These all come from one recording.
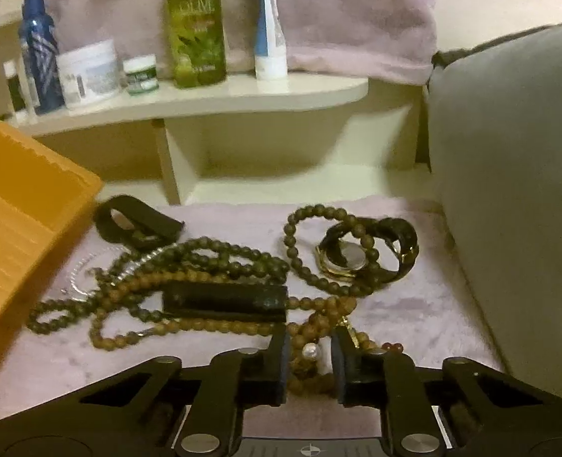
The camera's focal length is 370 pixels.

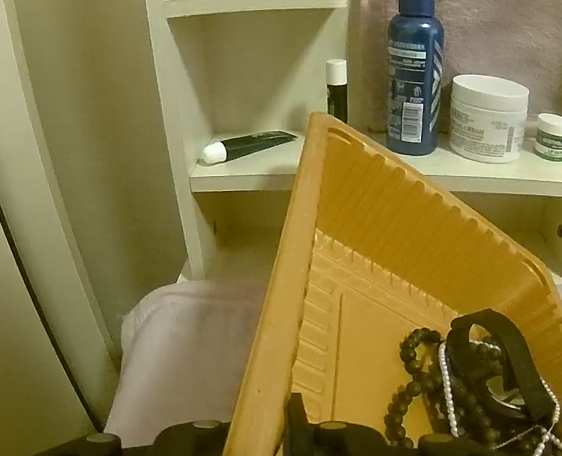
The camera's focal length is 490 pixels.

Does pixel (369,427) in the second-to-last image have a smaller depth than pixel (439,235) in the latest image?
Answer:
yes
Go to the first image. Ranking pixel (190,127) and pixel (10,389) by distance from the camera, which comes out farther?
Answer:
pixel (190,127)
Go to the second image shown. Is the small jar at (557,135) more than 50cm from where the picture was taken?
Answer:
no
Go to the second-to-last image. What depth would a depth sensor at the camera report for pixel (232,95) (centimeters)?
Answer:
27.0
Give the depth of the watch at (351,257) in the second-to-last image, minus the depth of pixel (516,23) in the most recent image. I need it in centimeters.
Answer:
-8.9
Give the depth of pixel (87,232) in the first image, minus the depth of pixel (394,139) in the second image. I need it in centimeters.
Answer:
-5.8
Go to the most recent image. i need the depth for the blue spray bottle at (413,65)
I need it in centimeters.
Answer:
32.3
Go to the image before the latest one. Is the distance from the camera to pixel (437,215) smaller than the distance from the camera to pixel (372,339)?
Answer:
no
